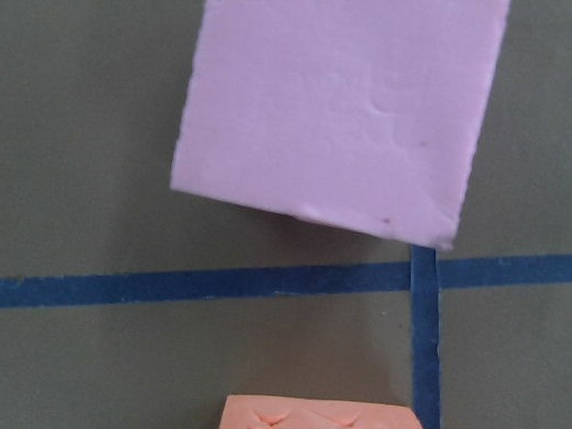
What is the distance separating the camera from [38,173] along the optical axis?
16.3 centimetres

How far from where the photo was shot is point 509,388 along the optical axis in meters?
0.172

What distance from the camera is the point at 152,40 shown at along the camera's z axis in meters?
0.162

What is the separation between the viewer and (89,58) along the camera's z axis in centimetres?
16.2

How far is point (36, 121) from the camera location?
163 mm

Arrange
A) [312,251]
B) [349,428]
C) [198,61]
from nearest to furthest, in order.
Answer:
[198,61] → [349,428] → [312,251]

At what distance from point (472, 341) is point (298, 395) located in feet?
0.200

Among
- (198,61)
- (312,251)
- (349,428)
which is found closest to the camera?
(198,61)

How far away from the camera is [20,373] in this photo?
16.6 centimetres

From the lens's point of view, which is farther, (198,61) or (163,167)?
(163,167)

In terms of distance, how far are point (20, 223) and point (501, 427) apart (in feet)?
0.562

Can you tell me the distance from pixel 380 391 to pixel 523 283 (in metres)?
0.060

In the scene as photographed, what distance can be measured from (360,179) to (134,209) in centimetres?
8.5

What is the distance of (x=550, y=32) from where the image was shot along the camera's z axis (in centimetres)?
16.6

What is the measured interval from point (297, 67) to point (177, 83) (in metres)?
0.068

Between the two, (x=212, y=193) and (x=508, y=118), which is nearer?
(x=212, y=193)

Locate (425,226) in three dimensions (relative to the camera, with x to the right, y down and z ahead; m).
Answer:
(0.030, 0.002, 0.109)

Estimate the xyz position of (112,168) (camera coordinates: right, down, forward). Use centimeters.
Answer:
(-5.4, -1.4, 16.4)

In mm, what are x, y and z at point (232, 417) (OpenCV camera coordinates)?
(-15, 59, 149)

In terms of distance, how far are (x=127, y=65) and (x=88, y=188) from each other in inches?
1.59

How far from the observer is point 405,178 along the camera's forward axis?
0.108 m

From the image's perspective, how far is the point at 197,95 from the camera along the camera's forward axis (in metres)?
0.106
